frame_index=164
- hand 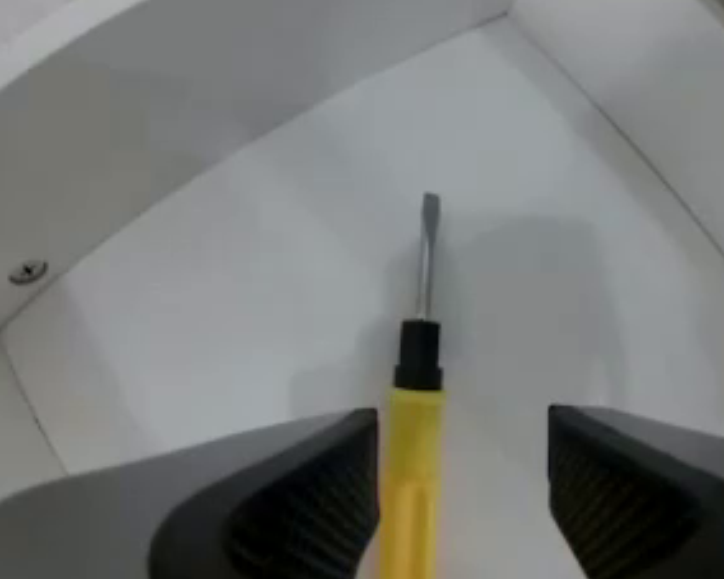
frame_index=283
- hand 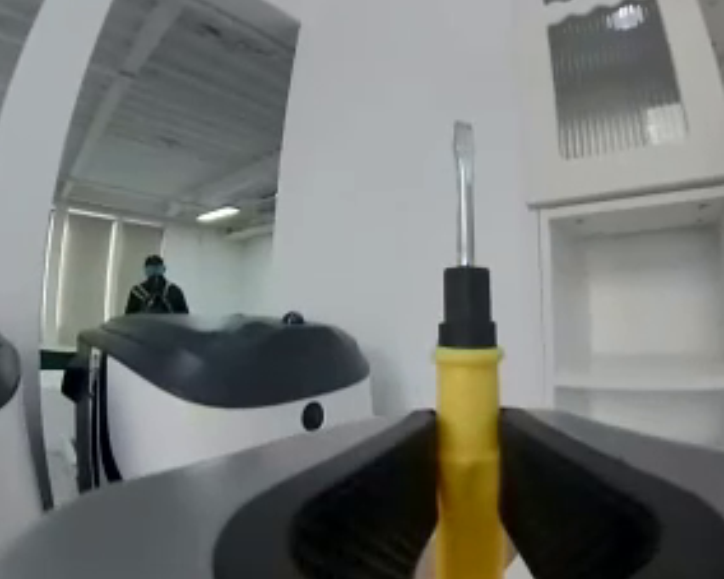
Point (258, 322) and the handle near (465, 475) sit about 67.7 cm from each other.
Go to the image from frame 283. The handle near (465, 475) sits 10.5 cm from the camera.
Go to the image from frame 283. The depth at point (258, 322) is 74.5 cm.
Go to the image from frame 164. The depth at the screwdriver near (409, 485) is 12.5 cm.
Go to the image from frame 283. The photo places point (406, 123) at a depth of 103.8 cm.
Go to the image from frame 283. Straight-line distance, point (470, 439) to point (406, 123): 107.2 cm.
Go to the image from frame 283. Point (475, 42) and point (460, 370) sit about 105.6 cm from each other.
